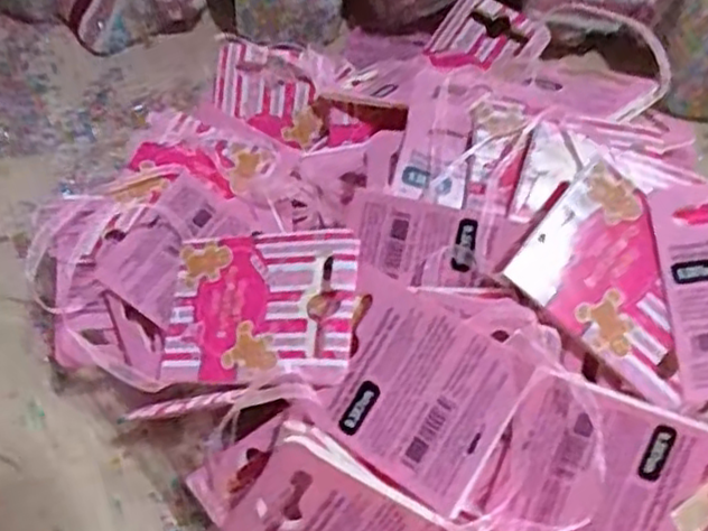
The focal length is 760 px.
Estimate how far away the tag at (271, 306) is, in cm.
21.9
